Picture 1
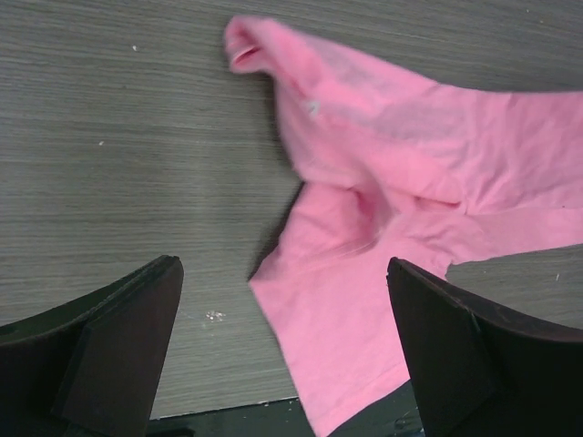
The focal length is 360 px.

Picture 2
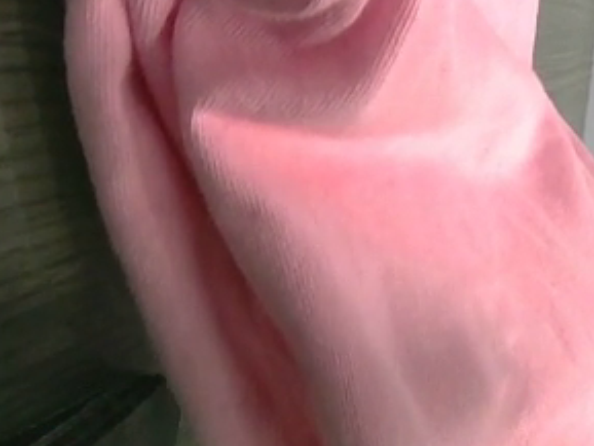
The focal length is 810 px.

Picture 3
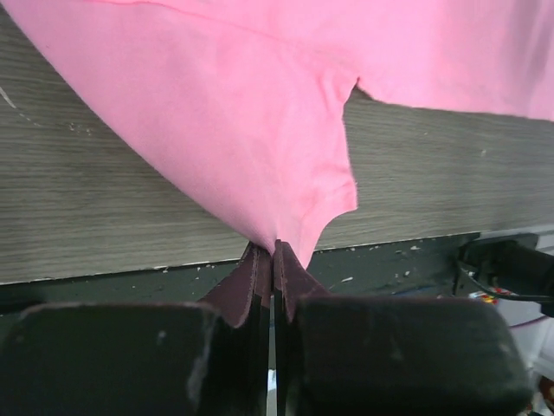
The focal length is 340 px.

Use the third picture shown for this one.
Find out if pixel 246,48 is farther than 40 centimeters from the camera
no
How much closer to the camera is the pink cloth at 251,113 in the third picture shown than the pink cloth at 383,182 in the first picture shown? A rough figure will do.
10 centimeters
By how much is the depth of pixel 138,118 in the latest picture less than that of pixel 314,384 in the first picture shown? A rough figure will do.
15 centimeters
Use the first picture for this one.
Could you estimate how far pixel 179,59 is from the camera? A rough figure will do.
27 centimeters
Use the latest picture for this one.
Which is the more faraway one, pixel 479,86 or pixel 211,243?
pixel 479,86
